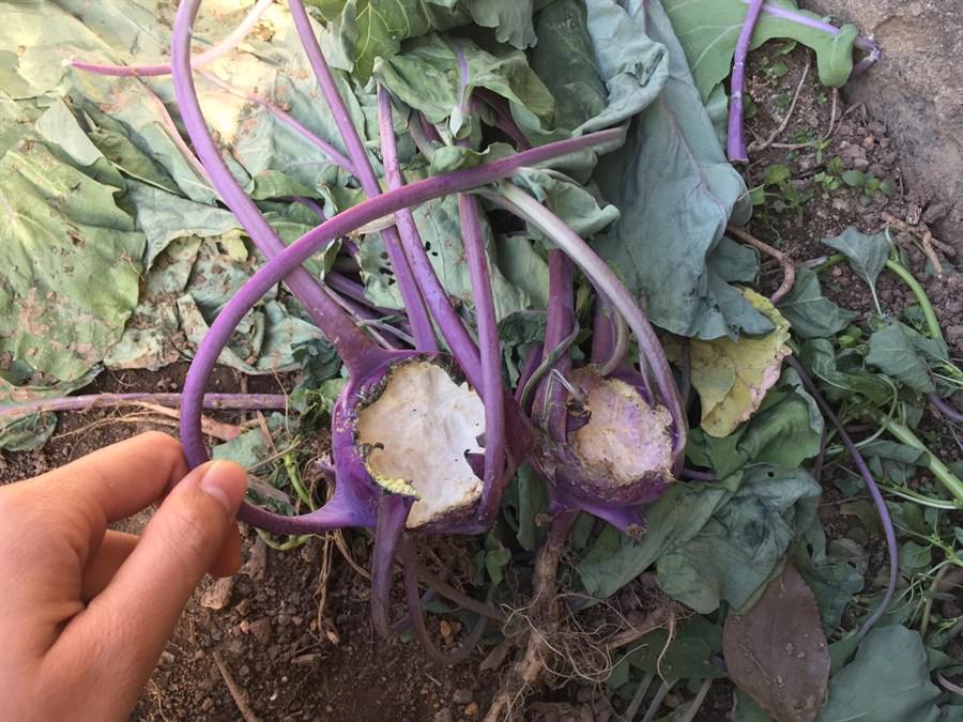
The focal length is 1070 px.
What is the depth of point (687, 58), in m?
0.474
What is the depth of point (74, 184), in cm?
46.3
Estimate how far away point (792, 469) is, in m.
0.436
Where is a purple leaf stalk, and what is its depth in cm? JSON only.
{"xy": [869, 487], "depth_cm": 45.3}
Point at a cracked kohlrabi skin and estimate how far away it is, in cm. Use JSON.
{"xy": [611, 449], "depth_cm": 41.1}
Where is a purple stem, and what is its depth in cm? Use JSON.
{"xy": [335, 232], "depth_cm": 36.6}
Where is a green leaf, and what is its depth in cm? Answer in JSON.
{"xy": [452, 91], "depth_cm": 40.4}
